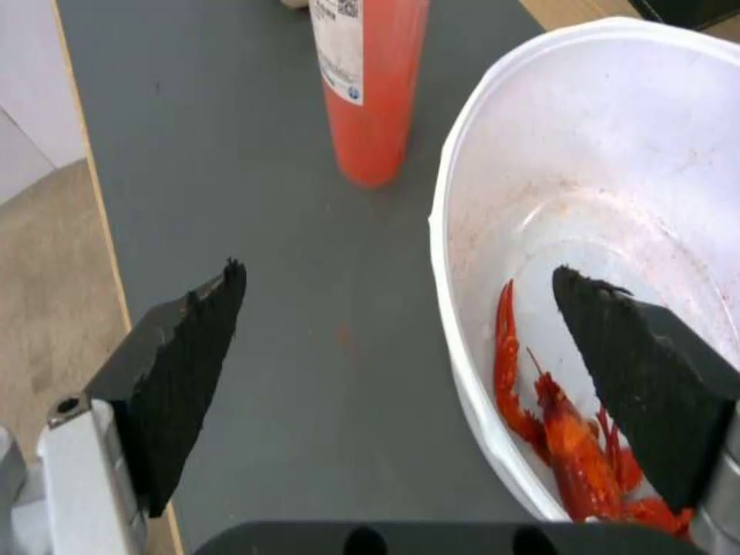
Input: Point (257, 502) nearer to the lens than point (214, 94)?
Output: Yep.
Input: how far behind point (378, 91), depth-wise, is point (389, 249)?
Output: Close to 5.2 cm.
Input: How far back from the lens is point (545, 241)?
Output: 27.8 cm, roughly.
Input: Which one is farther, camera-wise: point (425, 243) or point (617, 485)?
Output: That's point (425, 243).
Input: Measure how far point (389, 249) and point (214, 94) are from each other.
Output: The distance is about 19.4 cm.
